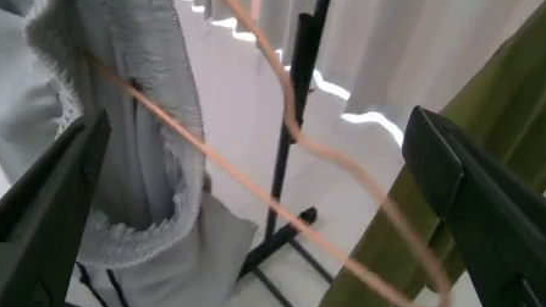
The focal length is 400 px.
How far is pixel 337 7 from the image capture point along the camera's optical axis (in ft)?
4.82

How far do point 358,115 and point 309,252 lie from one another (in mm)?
638

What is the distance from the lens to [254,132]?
4.923 ft

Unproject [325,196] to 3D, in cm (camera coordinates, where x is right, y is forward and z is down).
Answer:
(17.0, 133.8, 13.8)

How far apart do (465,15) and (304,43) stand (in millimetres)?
746

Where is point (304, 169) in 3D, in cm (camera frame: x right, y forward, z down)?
(10.8, 140.7, 5.3)

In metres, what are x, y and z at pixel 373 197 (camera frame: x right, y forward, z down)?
(0.328, 1.360, 0.143)

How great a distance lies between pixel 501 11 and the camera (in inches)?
43.02

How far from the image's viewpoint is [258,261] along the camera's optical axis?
1.13 meters

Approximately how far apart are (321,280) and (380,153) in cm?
56.6

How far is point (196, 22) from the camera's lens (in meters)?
1.98

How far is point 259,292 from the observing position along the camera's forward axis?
1.09 metres

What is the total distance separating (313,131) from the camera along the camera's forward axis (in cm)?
153.7

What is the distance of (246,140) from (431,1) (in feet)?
2.48

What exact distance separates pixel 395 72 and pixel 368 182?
410 millimetres

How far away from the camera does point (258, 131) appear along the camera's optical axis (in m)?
1.51

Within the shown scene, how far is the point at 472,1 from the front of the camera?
1.14 metres
